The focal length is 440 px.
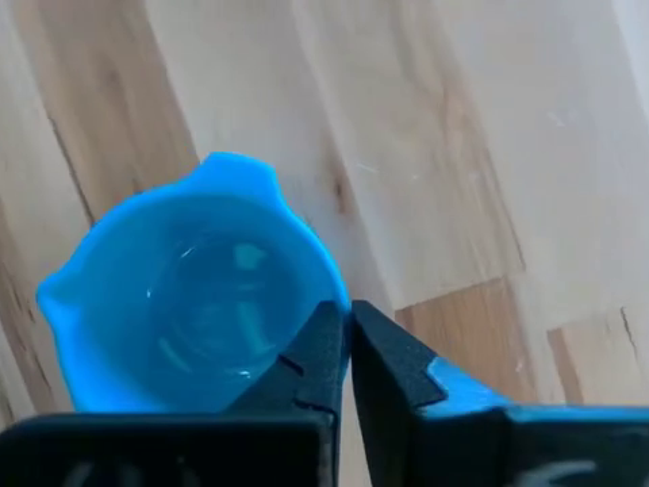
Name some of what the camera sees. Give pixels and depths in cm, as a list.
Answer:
- teal cup [191,325]: 13.7 cm

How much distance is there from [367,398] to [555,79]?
11.6cm

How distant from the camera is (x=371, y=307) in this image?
0.101 meters

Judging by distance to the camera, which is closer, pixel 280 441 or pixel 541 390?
pixel 280 441

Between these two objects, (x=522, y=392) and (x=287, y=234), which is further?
(x=522, y=392)

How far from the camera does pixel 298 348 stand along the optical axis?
0.077 m

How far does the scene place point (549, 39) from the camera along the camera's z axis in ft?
0.448

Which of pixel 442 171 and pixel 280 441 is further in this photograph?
pixel 442 171

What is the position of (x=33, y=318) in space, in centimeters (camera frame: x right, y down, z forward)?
(-10.4, 2.7, 15.0)

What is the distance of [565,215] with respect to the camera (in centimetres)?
14.1

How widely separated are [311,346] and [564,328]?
4.07 inches

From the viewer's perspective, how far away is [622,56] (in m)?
0.136

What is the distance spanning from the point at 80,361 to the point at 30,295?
61 millimetres

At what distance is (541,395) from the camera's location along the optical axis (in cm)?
14.5

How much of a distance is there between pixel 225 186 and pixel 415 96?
7.1cm

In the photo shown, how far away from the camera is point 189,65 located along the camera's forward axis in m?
0.141

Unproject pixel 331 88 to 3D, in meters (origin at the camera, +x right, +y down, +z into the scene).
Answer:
(0.002, -0.050, 0.140)

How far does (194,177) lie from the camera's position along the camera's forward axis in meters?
0.105
